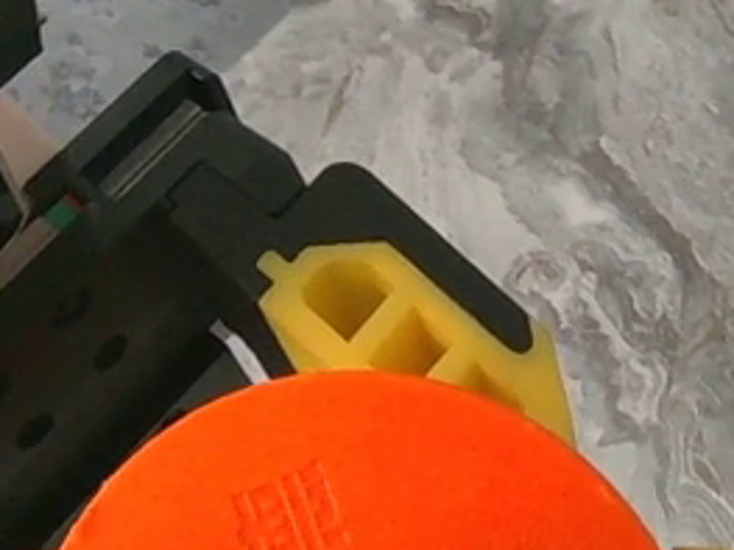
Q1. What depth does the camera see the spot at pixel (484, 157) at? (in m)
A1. 0.518

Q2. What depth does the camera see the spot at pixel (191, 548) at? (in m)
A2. 0.074

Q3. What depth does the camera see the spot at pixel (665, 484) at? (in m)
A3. 0.381

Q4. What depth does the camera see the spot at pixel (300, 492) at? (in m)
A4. 0.076

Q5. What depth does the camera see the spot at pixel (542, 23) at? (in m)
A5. 0.545

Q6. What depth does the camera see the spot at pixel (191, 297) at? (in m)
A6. 0.173

